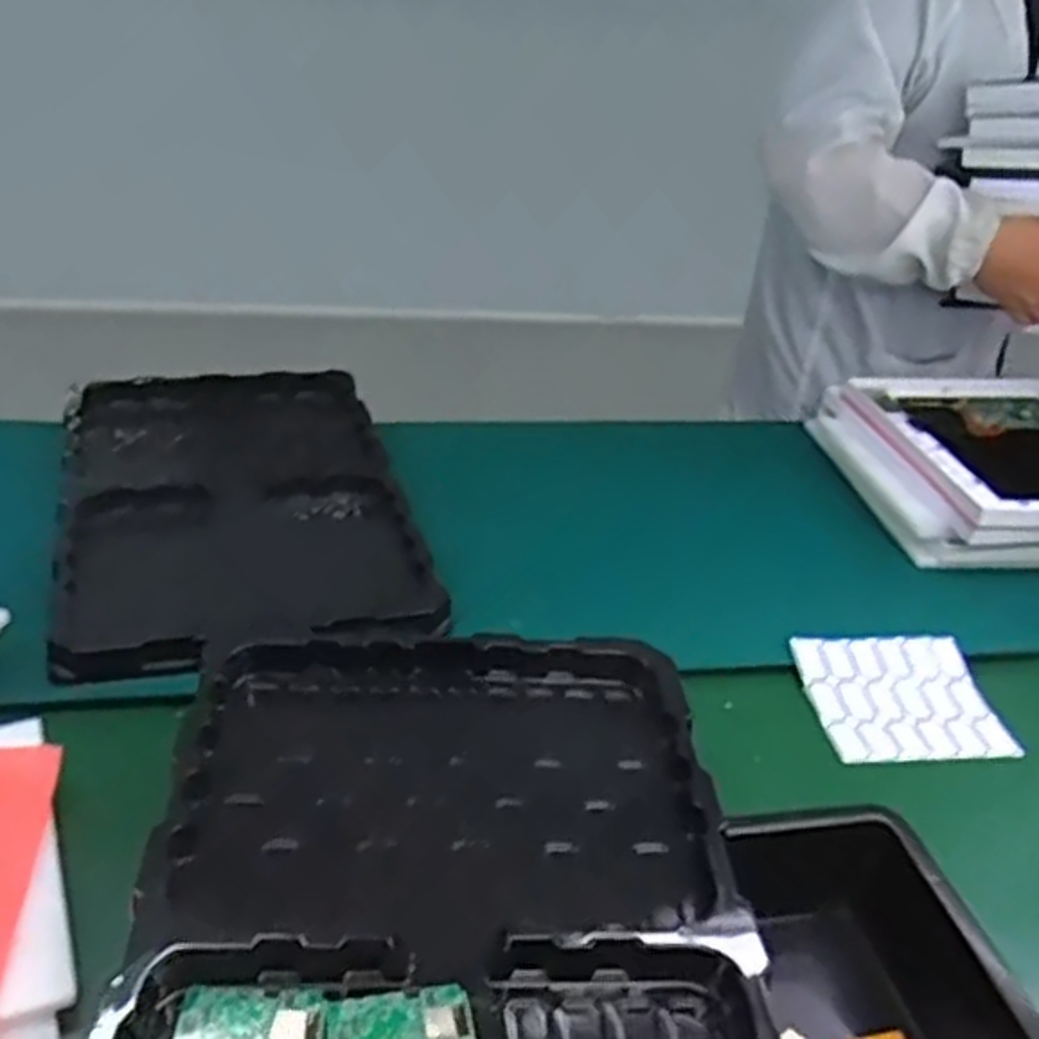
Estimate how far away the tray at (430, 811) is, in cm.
61.1
